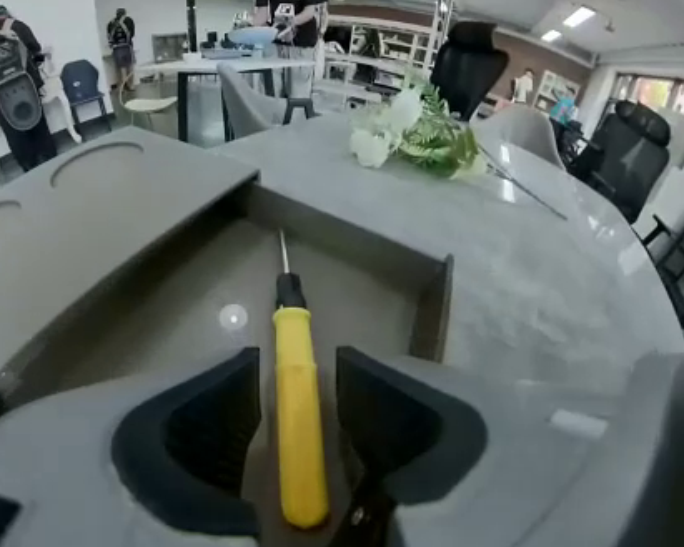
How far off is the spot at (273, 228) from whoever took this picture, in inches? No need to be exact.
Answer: 7 in.
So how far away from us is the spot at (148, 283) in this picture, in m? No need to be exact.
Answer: It's about 0.13 m away.
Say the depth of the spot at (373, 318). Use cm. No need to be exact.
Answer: Depth: 15 cm.
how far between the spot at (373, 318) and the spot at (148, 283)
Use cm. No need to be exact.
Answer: approx 14 cm
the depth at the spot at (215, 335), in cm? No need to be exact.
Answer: Estimated at 12 cm.
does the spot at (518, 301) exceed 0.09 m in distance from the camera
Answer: Yes
